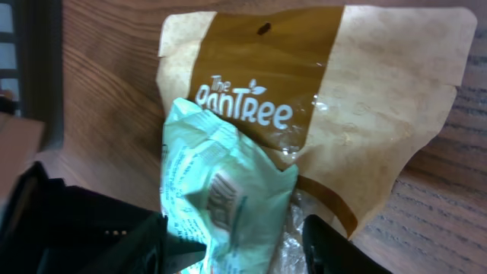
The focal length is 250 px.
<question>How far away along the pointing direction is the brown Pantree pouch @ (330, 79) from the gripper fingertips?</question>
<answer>I'd say 1.1 in.</answer>
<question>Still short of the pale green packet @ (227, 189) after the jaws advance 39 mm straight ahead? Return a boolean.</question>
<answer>False</answer>
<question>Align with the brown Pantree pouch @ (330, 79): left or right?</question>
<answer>Confirmed: right.</answer>
